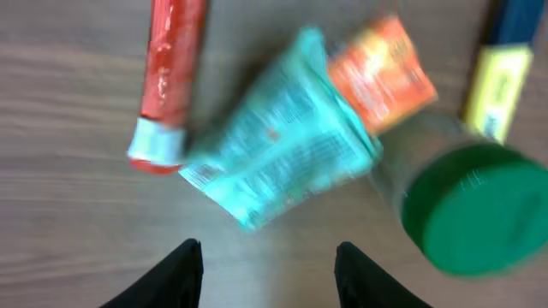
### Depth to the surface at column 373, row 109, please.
6.0 inches

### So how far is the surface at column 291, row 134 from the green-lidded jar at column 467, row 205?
3.5 inches

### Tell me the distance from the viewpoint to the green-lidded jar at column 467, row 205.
5.0 inches

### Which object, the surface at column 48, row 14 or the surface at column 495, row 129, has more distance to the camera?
the surface at column 495, row 129

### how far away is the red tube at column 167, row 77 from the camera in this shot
6.1 inches

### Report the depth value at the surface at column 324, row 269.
10.0 inches

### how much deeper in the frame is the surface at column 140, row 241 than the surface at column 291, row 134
3.2 inches

